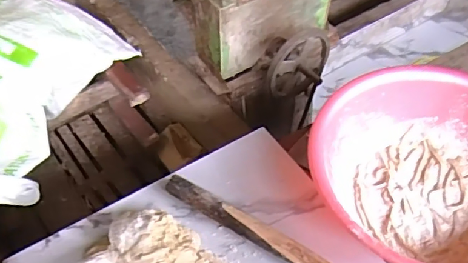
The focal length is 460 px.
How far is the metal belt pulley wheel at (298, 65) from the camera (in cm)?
116.4
